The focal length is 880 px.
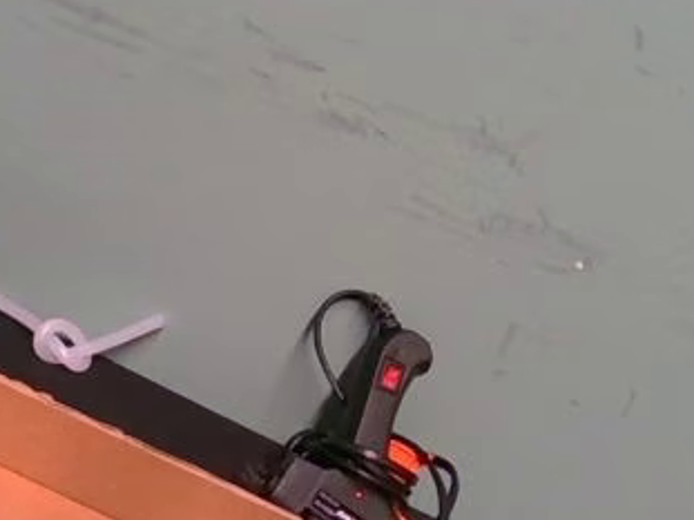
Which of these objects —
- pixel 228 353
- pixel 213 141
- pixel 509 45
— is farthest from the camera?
pixel 228 353

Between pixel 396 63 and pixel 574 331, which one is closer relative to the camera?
pixel 396 63

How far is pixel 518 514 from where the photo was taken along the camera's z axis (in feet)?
1.46

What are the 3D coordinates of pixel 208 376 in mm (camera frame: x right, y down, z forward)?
(-70, 59, 439)

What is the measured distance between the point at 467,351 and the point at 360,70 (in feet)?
0.45

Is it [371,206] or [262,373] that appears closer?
[371,206]

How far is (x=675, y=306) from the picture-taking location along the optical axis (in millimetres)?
399

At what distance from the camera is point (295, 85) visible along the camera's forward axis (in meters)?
0.39

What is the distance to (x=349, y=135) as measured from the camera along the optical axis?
38.9cm

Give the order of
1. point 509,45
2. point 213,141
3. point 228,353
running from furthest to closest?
point 228,353
point 213,141
point 509,45

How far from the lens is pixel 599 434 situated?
0.42 m

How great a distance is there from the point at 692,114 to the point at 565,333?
104mm

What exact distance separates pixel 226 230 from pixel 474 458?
0.17 metres

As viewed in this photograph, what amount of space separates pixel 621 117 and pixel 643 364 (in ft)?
0.37

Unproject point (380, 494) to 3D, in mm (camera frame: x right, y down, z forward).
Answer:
(14, 99, 371)

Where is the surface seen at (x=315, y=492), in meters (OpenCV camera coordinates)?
(-0.013, 0.096, 0.360)

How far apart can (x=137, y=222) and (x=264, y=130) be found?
77mm

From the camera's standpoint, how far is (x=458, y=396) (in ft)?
1.40

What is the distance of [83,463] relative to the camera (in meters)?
0.33

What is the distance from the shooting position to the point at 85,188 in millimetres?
412

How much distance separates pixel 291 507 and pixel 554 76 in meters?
0.20

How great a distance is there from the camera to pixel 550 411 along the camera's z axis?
423mm
